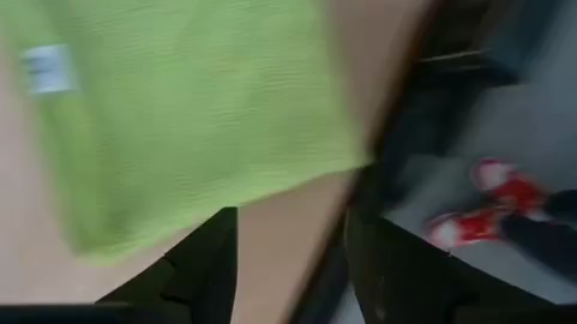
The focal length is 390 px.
Holding the gripper still, which way must the small white tag seen at (46,59) be shifted, left or right as the camera sees it, to end up at the gripper?
1: right
2: left
Answer: 1
For someone behind the camera facing the same way, is the green cloth seen at (199,121) on their right-hand side?
1: yes
2: no
Answer: 2
To get the green cloth seen at (199,121) out of the picture by the shortest sideways route, do I slide it left or right?
1: left
2: right
Answer: 1
